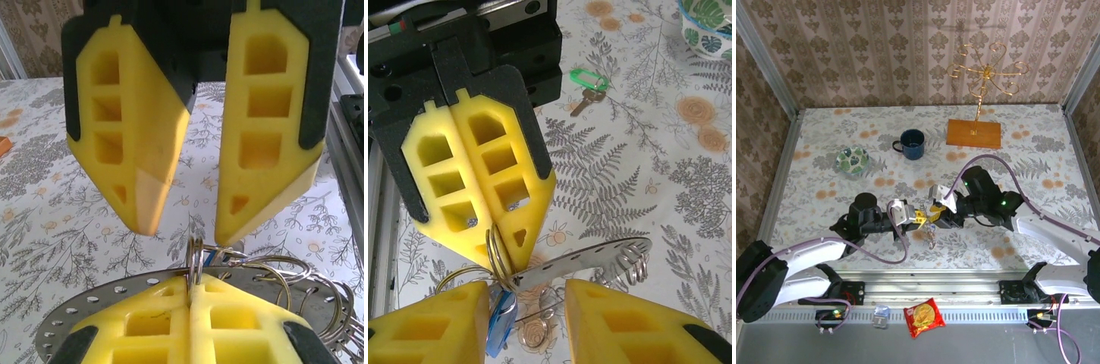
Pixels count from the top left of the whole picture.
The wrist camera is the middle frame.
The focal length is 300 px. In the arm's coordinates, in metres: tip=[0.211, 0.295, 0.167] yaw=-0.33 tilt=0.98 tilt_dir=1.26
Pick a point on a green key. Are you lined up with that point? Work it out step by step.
Green key: at (588, 82)
Where the gripper would land if it went straight down: (533, 331)
Error right in the image ≈ 0.074 m
Error up in the image ≈ 0.263 m
Image right, in the arm's axes = (cos(yaw), sin(yaw)) = (cos(-0.33), sin(-0.33)) = (0.946, -0.324)
Image up, in the arm's axes = (-sin(yaw), cos(yaw)) = (0.324, 0.946)
Move = error right * image right + error up * image up = 0.074 * (0.946, -0.324) + 0.263 * (0.324, 0.946) = (0.155, 0.225) m
New position = tip + move = (0.211, 0.295) + (0.155, 0.225) = (0.366, 0.520) m
Length of the move = sqrt(0.155^2 + 0.225^2) = 0.273 m
Lined up (within 0.02 m)? 0.273 >= 0.02, so no
